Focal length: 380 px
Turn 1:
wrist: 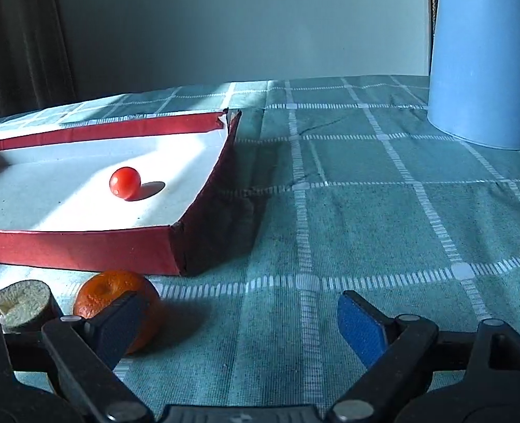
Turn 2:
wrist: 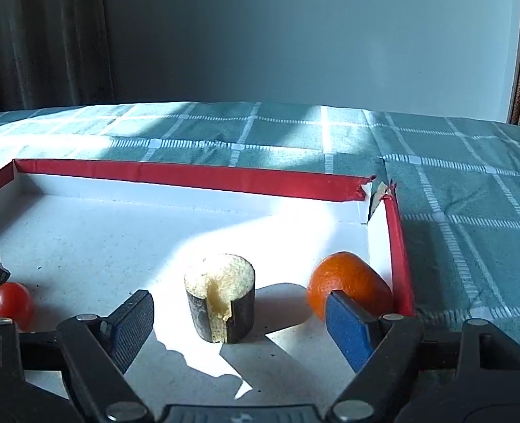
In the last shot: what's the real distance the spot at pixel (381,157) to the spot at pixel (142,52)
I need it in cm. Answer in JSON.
{"estimate_cm": 100.1}
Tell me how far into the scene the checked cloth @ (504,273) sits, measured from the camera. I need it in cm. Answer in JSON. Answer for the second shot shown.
{"estimate_cm": 22.7}
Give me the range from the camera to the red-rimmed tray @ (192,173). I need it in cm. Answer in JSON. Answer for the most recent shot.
{"estimate_cm": 28.4}
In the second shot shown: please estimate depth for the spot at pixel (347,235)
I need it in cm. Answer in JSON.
{"estimate_cm": 26.1}
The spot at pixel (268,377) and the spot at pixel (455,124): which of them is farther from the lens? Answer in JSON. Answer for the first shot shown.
{"estimate": "spot at pixel (455,124)"}
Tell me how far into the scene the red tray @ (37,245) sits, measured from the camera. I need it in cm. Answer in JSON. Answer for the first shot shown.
{"estimate_cm": 21.6}
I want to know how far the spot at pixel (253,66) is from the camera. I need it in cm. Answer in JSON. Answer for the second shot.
{"estimate_cm": 102.9}
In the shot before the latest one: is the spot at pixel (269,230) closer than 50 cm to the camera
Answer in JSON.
{"estimate": true}
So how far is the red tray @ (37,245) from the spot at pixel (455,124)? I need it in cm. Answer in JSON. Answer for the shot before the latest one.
{"estimate_cm": 40.2}
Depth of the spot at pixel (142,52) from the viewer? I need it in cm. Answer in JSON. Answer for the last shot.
{"estimate_cm": 112.4}
